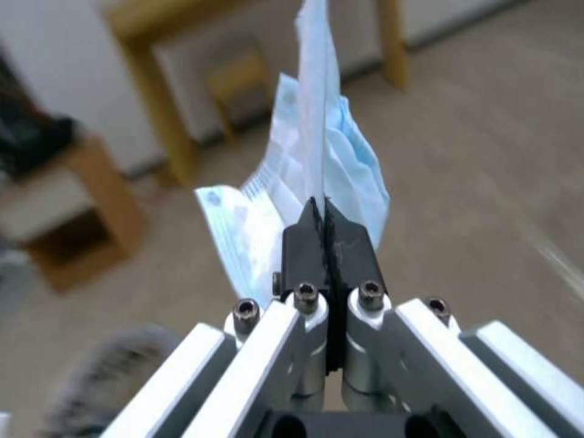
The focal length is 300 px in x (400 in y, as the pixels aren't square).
(1) Estimate depth: pixel (85, 104).
[A] 3110 mm [B] 8726 mm [C] 5209 mm [D] 1857 mm
Solution: [D] 1857 mm
(2) Work out how far pixel (435, 170) is from the camera's viewpoint.
[A] 2195 mm [B] 559 mm [C] 1108 mm [D] 4348 mm
Solution: [C] 1108 mm
(3) Tell me if pixel (70, 272) is farther away than pixel (489, 127).
[A] No [B] Yes
Solution: [B] Yes
(4) How far is pixel (551, 62) from me, looking through this camera?
[A] 208 mm [B] 1238 mm [C] 377 mm [D] 683 mm
Solution: [B] 1238 mm
